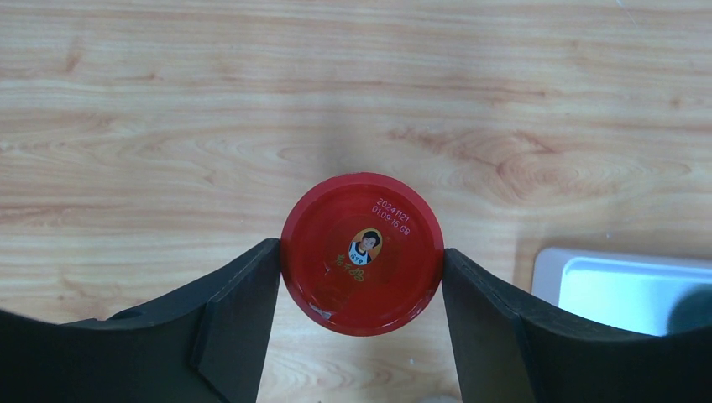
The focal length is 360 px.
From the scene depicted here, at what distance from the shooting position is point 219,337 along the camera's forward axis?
0.086 meters

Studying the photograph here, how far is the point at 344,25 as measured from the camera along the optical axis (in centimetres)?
27.0

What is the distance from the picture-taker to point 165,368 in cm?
6.3

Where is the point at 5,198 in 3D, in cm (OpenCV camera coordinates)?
(-27.4, -0.5, 27.5)

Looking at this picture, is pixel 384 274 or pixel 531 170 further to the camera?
pixel 531 170

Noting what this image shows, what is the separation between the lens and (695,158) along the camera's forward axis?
0.911ft

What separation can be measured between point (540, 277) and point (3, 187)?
41.3 centimetres

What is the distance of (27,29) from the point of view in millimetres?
268

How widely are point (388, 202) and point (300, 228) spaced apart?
36 mm

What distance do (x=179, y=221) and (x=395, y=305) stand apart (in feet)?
0.681

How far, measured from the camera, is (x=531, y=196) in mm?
279

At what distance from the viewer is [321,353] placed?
0.285 metres

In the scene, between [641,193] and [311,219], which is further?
[641,193]

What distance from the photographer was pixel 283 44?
0.887ft

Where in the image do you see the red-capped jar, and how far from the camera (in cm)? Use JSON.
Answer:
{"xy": [362, 252], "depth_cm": 14.0}

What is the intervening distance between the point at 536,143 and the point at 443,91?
0.081 metres

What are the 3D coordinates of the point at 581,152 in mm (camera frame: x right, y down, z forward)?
(169, -41, 277)
